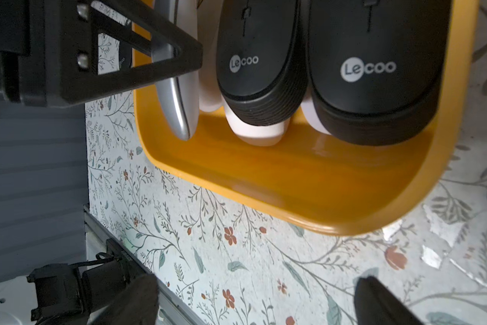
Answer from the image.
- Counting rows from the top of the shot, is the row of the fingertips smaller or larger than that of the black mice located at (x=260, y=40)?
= larger
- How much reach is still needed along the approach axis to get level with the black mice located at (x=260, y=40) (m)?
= 0.084
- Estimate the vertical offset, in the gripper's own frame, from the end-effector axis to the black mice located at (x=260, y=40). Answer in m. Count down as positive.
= -0.072
